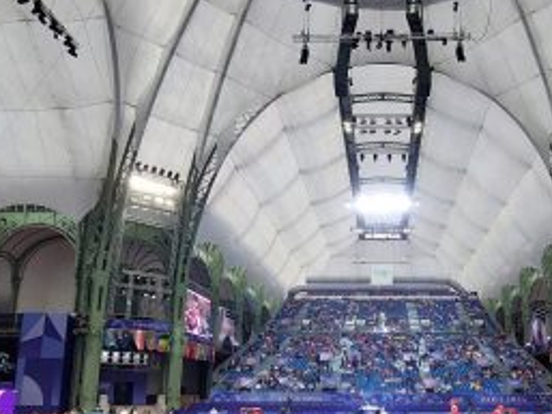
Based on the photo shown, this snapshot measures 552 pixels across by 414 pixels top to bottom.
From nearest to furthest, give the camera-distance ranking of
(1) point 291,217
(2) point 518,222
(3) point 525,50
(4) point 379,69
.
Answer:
1. (3) point 525,50
2. (4) point 379,69
3. (2) point 518,222
4. (1) point 291,217

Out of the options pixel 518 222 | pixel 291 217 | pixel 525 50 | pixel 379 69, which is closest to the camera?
pixel 525 50

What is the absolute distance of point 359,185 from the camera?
60047 mm

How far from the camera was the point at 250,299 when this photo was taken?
60.5 metres

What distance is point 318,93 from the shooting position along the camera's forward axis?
149ft

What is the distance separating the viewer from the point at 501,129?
42370 mm

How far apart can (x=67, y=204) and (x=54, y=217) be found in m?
1.99

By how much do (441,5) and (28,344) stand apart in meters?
29.9

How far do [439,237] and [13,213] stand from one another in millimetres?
44878

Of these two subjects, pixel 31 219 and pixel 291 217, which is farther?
pixel 291 217

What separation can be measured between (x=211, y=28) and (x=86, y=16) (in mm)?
6339

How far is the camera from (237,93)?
38.8 metres

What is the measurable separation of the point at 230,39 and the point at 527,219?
92.5 feet

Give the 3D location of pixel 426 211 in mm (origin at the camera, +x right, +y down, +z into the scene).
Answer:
(16407, 525, 62943)

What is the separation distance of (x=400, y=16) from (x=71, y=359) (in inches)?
1097

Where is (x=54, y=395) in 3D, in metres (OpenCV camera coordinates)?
(-11.62, 10.30, 32.95)

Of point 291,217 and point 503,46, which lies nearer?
point 503,46

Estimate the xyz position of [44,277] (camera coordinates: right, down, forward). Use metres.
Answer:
(-15.42, 5.18, 43.40)

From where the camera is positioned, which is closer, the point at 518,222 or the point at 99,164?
the point at 99,164

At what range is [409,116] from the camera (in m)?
46.5

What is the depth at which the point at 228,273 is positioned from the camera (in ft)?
177

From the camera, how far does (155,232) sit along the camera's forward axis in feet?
124

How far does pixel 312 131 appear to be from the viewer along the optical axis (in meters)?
50.0
